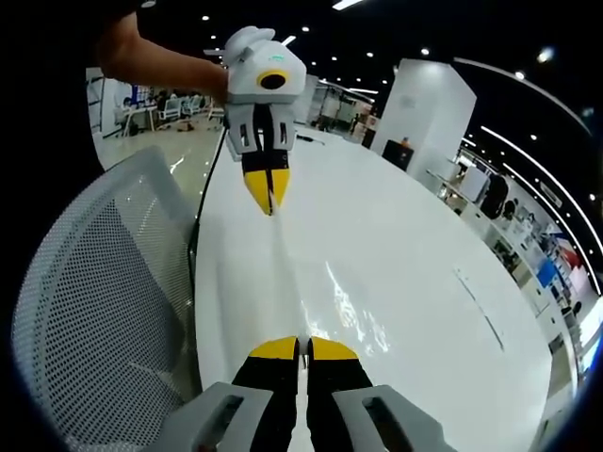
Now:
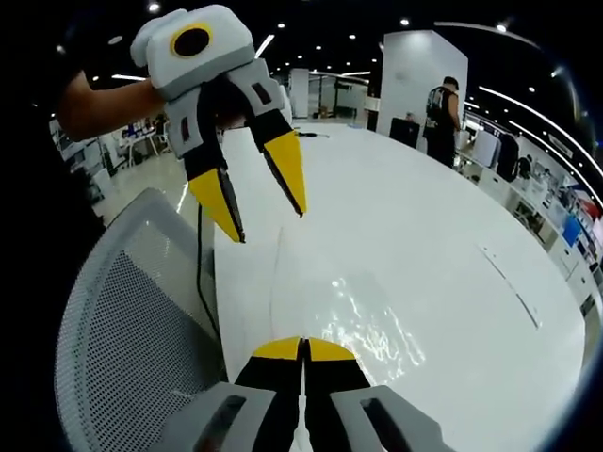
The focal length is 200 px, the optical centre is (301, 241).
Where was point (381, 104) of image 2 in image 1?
[380, 125]
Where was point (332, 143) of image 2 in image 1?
[327, 151]
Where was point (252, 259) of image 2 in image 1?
[238, 238]
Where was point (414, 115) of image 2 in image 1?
[410, 141]
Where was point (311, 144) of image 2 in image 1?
[307, 147]
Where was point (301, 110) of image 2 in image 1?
[301, 115]
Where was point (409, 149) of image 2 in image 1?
[399, 171]
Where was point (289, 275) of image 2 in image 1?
[272, 261]
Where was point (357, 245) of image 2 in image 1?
[341, 245]
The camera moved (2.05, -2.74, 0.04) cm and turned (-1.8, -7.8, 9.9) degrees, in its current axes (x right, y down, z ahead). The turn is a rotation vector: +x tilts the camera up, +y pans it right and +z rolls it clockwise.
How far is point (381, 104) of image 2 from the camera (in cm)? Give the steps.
Match in image 1: (380, 125)
Lens distortion: too large to triangulate
Depth by eye ≈ 228.4 cm
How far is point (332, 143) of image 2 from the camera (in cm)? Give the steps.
Match in image 1: (327, 151)
Lens distortion: too large to triangulate
Depth by eye ≈ 93.6 cm
